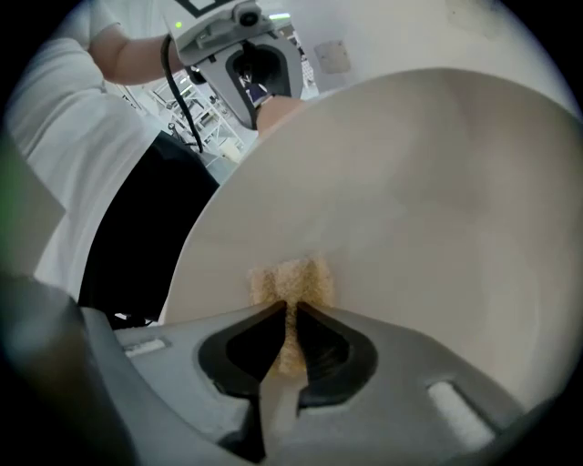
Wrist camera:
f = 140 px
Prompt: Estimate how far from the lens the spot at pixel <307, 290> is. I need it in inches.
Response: 4.3 inches.

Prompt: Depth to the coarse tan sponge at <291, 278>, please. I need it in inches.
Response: Somewhere near 4.5 inches.

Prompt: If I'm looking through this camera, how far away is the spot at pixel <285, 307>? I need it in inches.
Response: That's 3.8 inches.

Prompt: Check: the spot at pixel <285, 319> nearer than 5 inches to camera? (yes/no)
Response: yes

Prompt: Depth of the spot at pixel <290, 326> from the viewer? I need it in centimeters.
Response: It's about 10.0 centimeters away.

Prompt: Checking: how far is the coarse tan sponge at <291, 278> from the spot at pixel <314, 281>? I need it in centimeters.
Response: Approximately 2.0 centimeters.

